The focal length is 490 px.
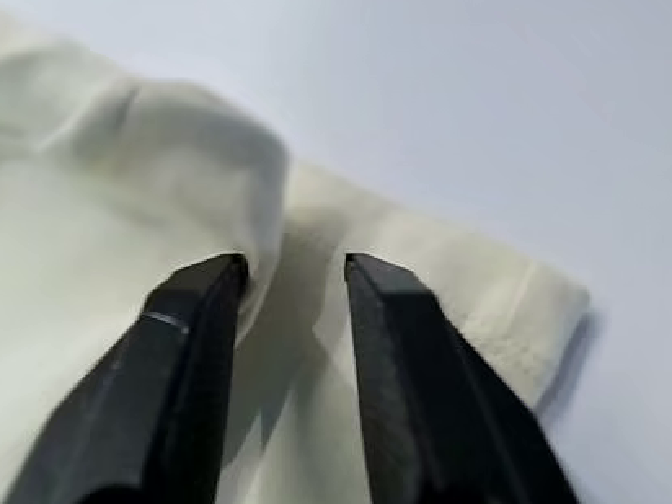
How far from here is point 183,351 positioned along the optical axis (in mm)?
63

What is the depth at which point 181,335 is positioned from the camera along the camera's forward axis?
65 millimetres

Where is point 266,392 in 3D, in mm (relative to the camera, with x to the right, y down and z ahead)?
(-14, 29, 101)

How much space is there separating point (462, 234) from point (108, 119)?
8.5 centimetres

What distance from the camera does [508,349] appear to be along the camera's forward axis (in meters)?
0.105

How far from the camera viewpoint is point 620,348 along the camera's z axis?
0.369 ft

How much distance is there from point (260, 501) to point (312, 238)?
54 millimetres

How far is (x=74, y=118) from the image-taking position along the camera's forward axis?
0.109 metres

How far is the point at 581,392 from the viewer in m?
0.108

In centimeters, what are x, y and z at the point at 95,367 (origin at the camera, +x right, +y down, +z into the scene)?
(-3.1, 1.5, 6.3)

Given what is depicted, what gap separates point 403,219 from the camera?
120 mm

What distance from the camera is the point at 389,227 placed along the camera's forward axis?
118mm

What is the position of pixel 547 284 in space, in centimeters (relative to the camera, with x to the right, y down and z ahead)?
(4.5, 0.7, 11.1)

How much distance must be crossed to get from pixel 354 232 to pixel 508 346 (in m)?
0.040

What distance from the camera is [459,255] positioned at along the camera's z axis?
0.115 m

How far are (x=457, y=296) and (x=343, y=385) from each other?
0.032 metres

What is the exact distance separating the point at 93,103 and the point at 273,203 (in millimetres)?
46
